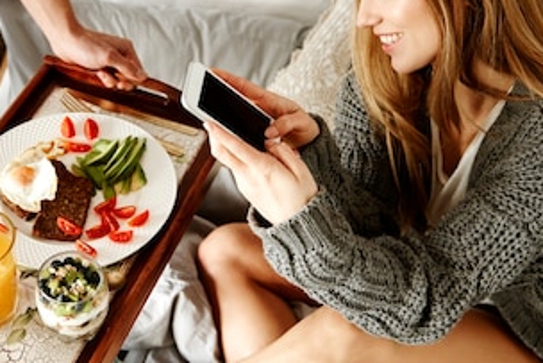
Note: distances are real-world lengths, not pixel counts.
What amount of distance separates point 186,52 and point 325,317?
2.30 ft

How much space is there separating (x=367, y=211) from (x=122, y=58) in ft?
1.61

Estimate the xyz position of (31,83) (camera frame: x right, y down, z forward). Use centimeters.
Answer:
(-42, -17, 144)

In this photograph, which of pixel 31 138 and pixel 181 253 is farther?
pixel 181 253

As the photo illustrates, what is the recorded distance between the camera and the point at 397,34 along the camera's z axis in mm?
1295

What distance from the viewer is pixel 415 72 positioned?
144cm

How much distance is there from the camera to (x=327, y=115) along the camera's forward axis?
1613 mm

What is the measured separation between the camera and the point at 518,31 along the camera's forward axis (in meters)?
1.25

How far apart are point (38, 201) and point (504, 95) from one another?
2.34ft

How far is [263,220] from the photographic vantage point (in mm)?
1280

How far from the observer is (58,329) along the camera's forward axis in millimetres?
1126

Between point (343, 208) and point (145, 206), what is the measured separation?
1.10ft

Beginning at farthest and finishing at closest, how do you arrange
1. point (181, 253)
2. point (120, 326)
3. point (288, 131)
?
1. point (181, 253)
2. point (288, 131)
3. point (120, 326)

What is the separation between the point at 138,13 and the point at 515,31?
834mm

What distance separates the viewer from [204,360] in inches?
58.1

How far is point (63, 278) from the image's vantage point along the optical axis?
1108mm

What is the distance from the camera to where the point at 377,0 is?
128 cm

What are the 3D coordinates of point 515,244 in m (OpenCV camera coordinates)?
(0.34, 0.09, 1.24)

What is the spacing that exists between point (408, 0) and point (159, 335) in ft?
2.28

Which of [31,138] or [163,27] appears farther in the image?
[163,27]

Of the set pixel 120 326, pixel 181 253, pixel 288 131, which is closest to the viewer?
pixel 120 326

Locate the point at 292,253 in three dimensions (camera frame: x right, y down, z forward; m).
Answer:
(0.03, 0.10, 1.20)

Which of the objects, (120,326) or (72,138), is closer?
(120,326)
